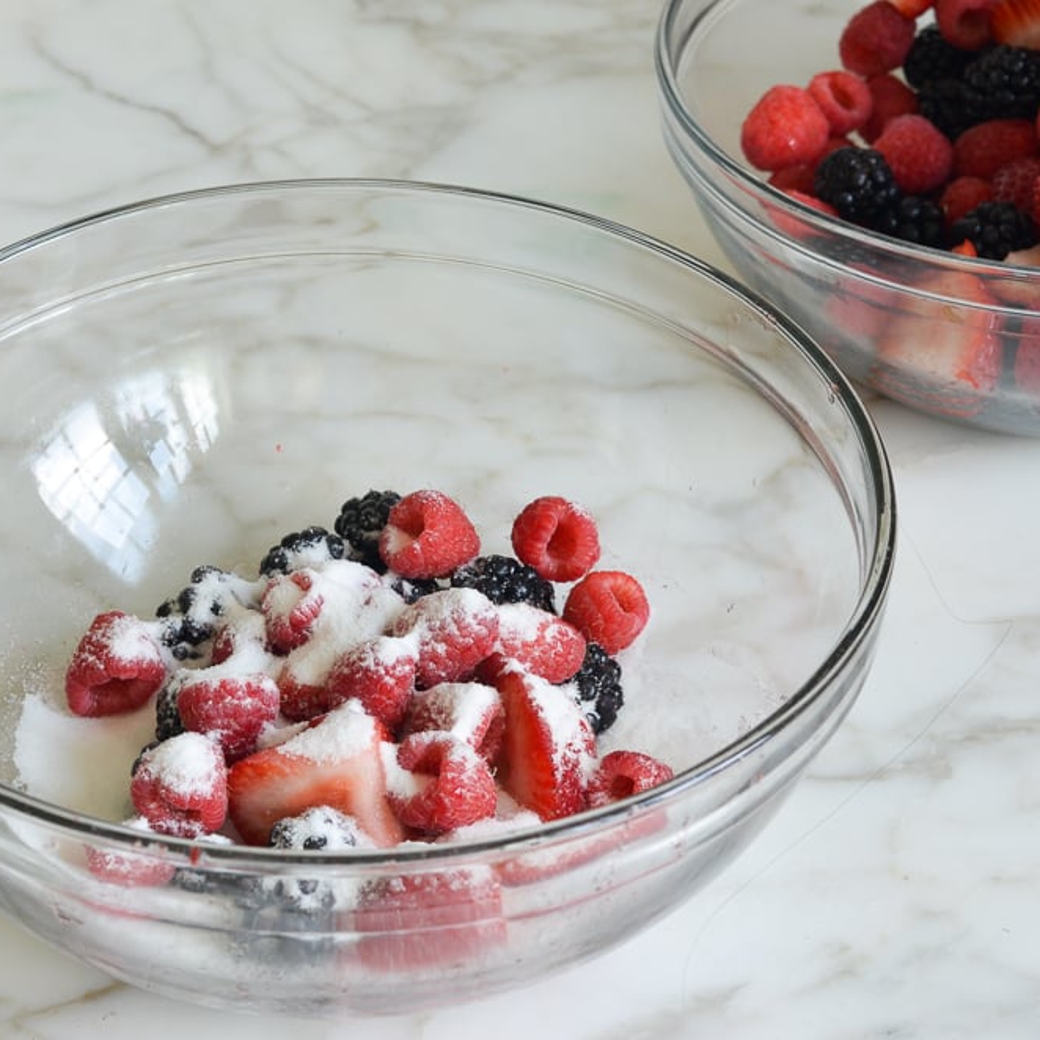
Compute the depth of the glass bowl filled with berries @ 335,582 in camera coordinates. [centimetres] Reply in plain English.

In camera coordinates, the glass bowl filled with berries @ 335,582 has a depth of 64.1 cm.

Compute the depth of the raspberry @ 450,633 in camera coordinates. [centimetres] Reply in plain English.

In camera coordinates, the raspberry @ 450,633 has a depth of 61.7 cm.

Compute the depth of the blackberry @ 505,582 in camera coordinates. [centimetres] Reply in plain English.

In camera coordinates, the blackberry @ 505,582 has a depth of 64.6 cm.

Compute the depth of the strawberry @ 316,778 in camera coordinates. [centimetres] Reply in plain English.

In camera coordinates, the strawberry @ 316,778 has a depth of 57.5 cm.

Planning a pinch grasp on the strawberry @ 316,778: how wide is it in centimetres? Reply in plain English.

To grasp the strawberry @ 316,778, the gripper must open about 3.4 cm.

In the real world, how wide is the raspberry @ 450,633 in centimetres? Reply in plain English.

The real width of the raspberry @ 450,633 is roughly 2.0 cm.

